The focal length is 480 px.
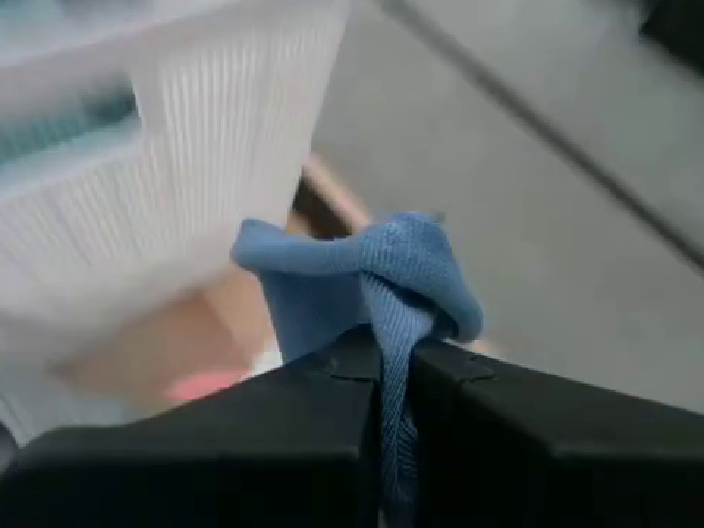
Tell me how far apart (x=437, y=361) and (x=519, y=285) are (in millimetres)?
1357

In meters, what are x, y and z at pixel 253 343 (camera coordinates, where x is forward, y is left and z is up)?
(0.316, 0.066, -0.054)

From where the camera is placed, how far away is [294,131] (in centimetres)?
23.5

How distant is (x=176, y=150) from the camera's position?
0.192 m

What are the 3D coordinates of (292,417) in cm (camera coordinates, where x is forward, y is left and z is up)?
(4.7, 0.6, -1.5)

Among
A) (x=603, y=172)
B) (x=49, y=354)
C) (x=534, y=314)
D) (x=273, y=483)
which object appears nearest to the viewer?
(x=273, y=483)

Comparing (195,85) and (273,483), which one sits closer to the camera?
(273,483)

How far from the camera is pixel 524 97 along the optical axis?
178.2 cm

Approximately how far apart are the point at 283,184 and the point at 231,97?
91mm

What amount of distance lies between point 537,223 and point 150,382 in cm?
139.2

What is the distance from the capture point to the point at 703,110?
6.282 feet

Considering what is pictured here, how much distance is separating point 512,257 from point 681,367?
525 mm

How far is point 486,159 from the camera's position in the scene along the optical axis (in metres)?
1.589

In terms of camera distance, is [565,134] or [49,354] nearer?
[49,354]

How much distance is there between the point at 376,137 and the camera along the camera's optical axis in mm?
1557

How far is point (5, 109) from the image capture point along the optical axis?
0.423 feet

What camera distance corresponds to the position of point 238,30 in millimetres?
159

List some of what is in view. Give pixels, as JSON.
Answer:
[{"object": "small blue cloth", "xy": [357, 279]}]
